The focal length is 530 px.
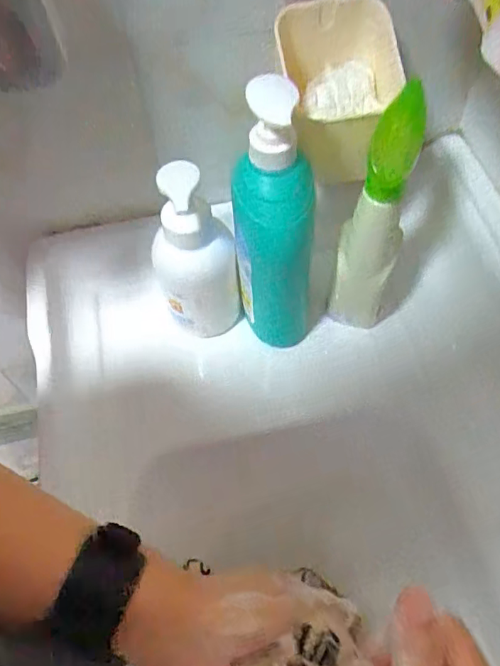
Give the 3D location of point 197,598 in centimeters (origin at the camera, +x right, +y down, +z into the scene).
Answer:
(-3.0, 15.4, 31.0)

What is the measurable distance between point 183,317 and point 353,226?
18.9 cm

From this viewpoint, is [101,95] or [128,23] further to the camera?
[101,95]

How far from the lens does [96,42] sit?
31.4cm

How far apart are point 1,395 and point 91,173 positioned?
49.0 cm

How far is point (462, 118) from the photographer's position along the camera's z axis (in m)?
0.537

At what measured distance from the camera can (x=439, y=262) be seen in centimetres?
54.9

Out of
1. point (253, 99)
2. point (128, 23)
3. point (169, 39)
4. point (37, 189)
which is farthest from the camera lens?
point (37, 189)

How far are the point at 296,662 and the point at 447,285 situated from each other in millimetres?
372

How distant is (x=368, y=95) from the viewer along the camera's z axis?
45.9 cm

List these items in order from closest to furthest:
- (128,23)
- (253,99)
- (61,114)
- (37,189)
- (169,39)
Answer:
(128,23), (169,39), (253,99), (61,114), (37,189)

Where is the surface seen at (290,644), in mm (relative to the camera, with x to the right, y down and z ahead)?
(23, 177, 304)

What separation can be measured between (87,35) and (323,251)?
402mm

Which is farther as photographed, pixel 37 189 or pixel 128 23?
pixel 37 189

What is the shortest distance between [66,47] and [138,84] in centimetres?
7.3

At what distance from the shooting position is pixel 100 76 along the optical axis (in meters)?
0.377

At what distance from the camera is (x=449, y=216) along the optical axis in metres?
0.552

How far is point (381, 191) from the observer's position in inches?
16.50

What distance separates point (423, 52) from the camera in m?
0.507

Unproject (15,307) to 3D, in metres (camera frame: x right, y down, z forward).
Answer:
(-0.309, -0.034, 0.703)

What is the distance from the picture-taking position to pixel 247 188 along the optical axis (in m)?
0.414

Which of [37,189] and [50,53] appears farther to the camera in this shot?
[37,189]

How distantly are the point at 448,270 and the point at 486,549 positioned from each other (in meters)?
0.264
